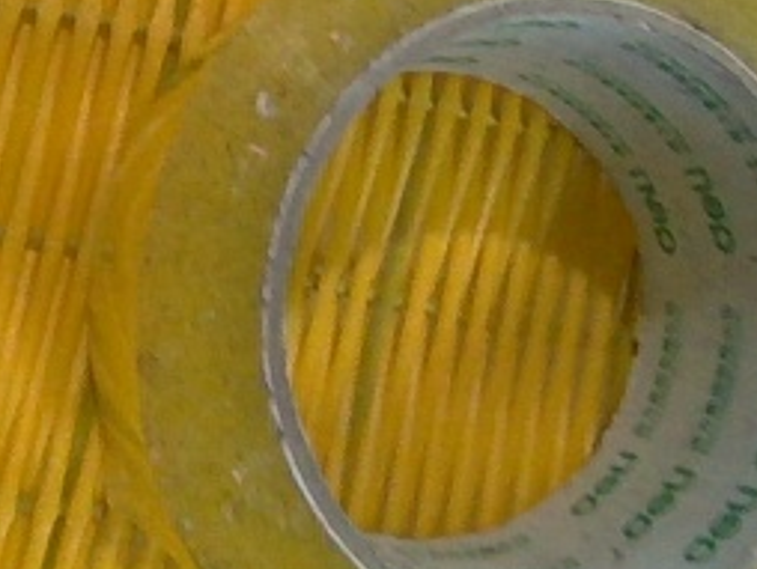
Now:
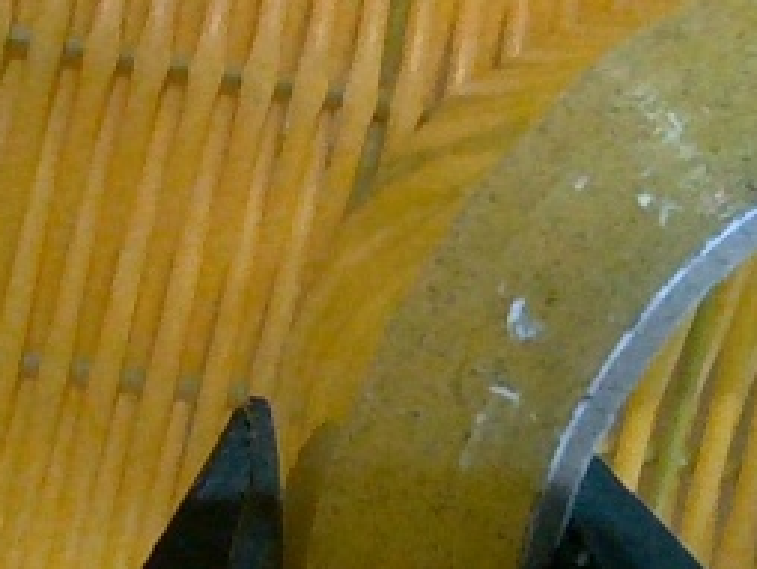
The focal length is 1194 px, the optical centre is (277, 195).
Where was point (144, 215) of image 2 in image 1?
[5, 113]
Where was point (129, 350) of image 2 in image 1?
out of view
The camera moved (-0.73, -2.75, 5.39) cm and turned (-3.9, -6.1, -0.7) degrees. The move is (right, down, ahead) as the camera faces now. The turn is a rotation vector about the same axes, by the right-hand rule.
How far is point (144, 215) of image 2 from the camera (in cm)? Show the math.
In image 1: (5, 113)
Lens distortion: small
With the camera's turn undone = (5, 113) rotated by (3.9, 6.1, 0.7) degrees = (136, 30)
Shift in y = 30 - 215 = -185 px
Pixels from centre = 30 - 195 = -165 px
Depth = (focal length * move down - pixels from centre * move ahead) / shift = (1194 * (-2.75) - (-165) * 5.39) / (-185) = (-3283.5 - (-889.35)) / (-185) = -2394.15 / (-185) = 12.9 cm
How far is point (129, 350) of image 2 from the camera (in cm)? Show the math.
In image 1: out of view, so can't triangulate
Estimated depth ~ 13.2 cm
